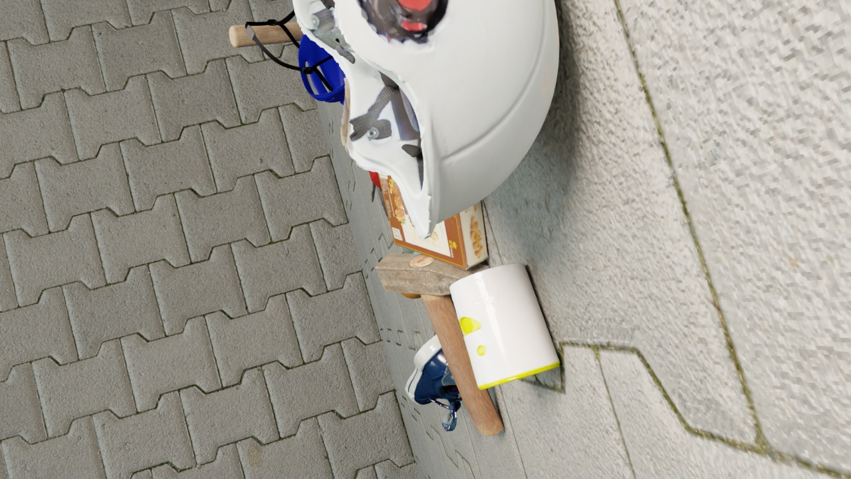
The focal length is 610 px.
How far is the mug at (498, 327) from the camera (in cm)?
60.3
